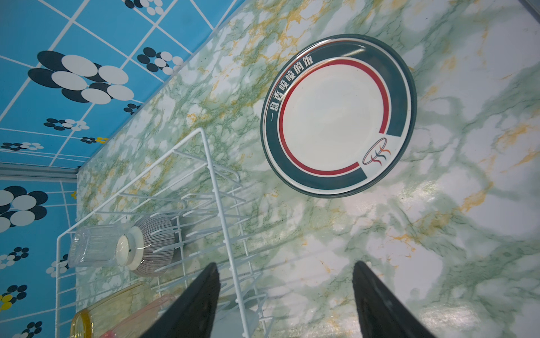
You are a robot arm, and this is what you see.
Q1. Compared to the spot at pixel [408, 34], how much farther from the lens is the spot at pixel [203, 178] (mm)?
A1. 142 mm

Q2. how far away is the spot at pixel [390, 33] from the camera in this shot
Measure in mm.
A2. 248 mm

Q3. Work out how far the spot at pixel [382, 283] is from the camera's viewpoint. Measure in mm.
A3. 71 mm

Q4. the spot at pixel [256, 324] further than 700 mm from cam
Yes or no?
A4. No

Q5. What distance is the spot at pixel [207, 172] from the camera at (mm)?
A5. 376 mm

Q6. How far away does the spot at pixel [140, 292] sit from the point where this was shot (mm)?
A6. 363 mm

